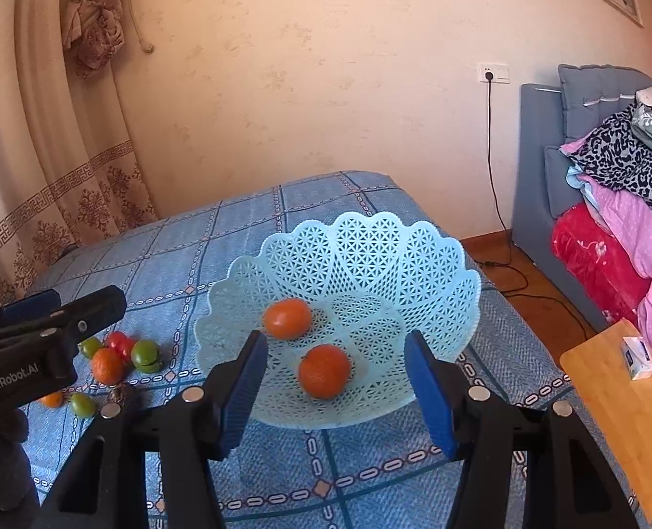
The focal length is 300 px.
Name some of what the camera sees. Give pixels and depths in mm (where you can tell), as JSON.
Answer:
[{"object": "small wooden table", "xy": [635, 419]}, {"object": "light blue lattice basket", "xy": [385, 256], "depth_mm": 281}]

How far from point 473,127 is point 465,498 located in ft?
4.512

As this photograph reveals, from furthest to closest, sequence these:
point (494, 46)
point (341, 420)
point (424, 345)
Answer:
point (494, 46), point (341, 420), point (424, 345)

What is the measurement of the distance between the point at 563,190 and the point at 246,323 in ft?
4.455

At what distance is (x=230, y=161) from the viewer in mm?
1064

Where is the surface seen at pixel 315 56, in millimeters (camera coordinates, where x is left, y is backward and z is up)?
(42, -882, 754)

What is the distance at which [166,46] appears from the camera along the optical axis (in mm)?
759

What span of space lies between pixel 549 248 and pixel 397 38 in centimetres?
113.4

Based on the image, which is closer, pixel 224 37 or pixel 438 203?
pixel 224 37

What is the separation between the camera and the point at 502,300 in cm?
24.4

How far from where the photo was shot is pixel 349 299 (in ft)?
0.904

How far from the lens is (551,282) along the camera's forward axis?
1.137m

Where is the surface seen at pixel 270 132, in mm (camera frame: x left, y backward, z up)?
(210, -1026, 497)

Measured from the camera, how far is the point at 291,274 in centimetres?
29.4

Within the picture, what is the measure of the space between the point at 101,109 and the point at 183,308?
3.421ft

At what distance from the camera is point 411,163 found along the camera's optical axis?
1159 mm

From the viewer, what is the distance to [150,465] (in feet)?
0.541

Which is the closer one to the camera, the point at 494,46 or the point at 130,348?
the point at 130,348
